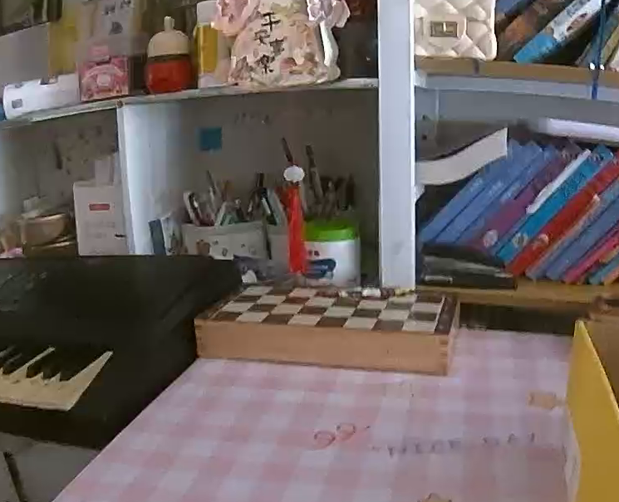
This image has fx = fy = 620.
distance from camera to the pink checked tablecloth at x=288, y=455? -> 19.3 inches
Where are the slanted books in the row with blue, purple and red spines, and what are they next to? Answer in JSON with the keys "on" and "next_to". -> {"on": "a wooden shelf on the right", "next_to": "a white upright panel of the shelving, to their left"}
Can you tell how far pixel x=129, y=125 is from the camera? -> 35.7 inches
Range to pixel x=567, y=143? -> 29.8 inches
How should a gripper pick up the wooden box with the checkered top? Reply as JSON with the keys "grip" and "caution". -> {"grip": "hold it firmly by opposite wooden sides and keep it level", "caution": "small items seem to be lying along the back of its top and could slide off, and it may open if it is hinged"}
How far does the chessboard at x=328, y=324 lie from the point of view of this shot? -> 25.8 inches
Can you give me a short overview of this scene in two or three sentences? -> A desk with a pink and white checked covering stands in front of shelves filled with books, pens and small items. A wooden box with a checkered top rests toward the back of the desk, and a black keyboard instrument is on the left. Part of a yellow object shows at the right edge.
